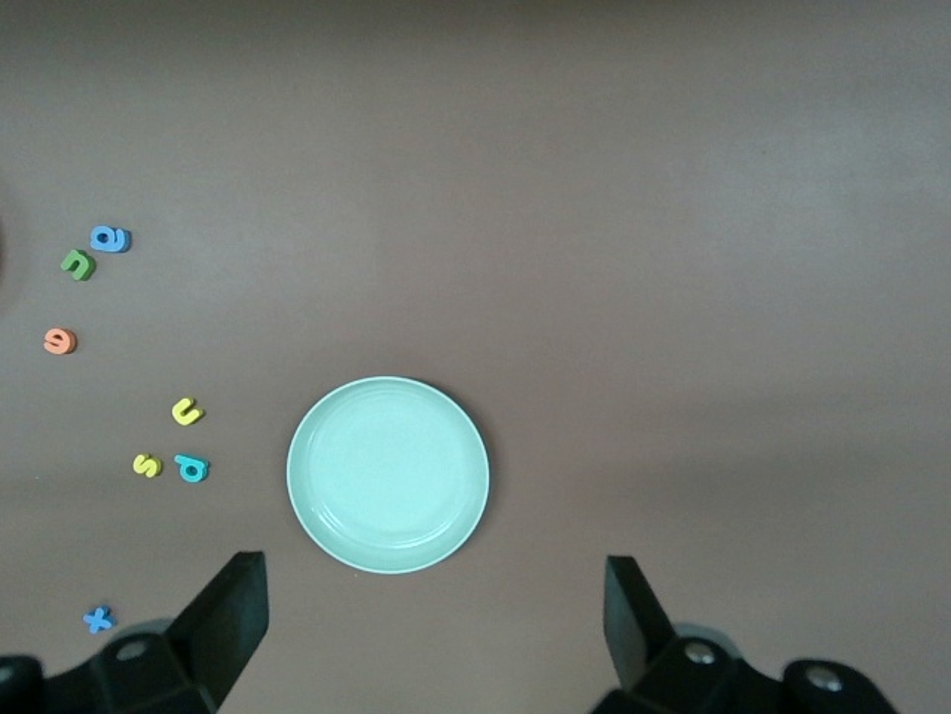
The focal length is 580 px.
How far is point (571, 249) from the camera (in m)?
0.557
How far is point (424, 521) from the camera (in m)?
0.584
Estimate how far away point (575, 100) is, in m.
0.542
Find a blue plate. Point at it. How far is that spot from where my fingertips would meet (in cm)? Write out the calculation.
Where the fingertips would meet: at (441, 569), depth ~ 16.4 cm
Blue plate: at (388, 461), depth ~ 57.9 cm
Ahead = object depth - fingertip depth = 57.9 - 16.4 = 41.5 cm
Right of the fingertips ~ -8.0 cm
Down from the fingertips ~ 4.3 cm
Straight-line distance = sqrt(ahead**2 + right**2 + down**2) = sqrt(41.5**2 + (-8.0)**2 + 4.3**2) = 42.5 cm
